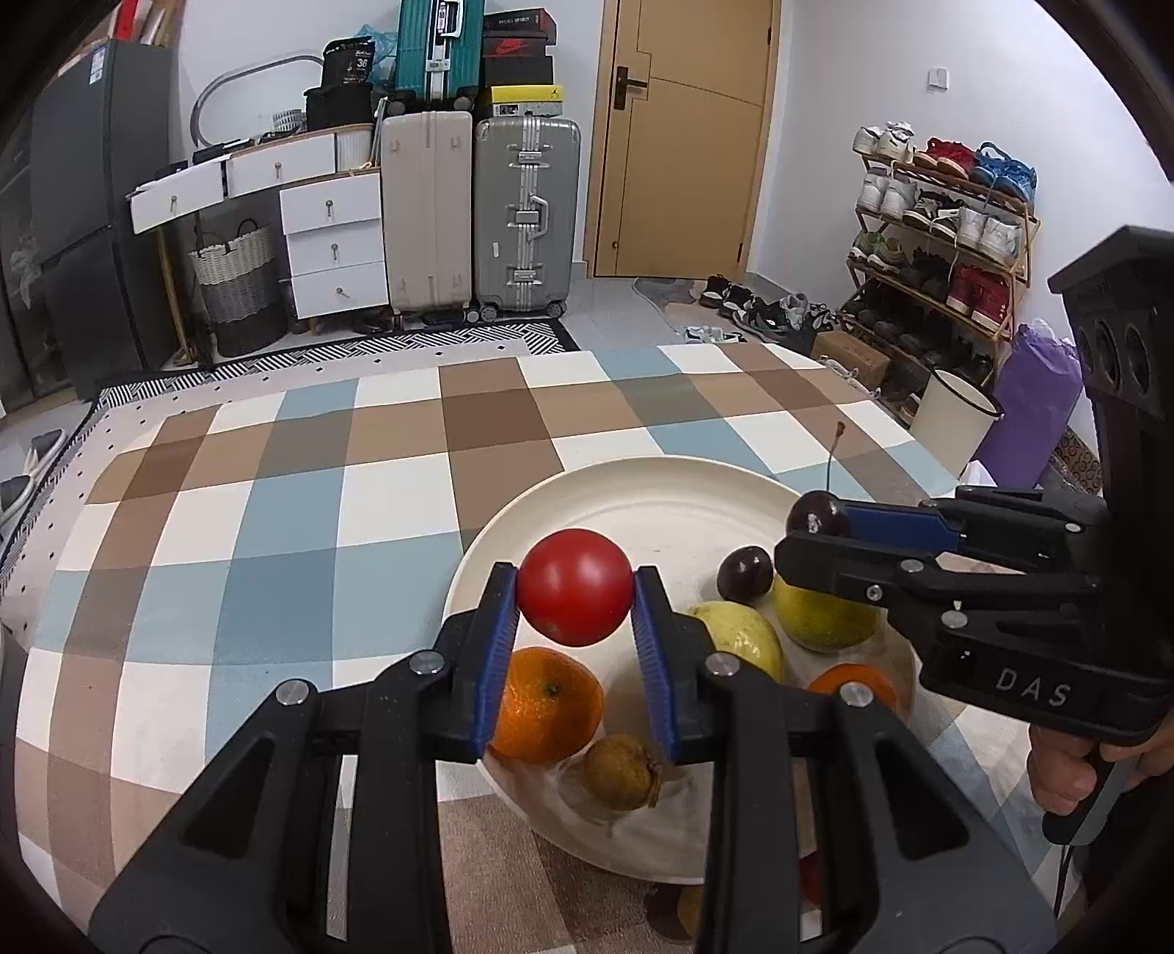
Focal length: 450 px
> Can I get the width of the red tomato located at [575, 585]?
3.1 centimeters wide.
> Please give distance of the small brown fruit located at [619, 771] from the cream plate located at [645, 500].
About 16.4 centimeters, straight-line.
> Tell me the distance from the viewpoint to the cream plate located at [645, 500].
Roughly 26.9 centimeters.
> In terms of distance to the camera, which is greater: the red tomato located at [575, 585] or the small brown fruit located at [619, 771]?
The small brown fruit is more distant.
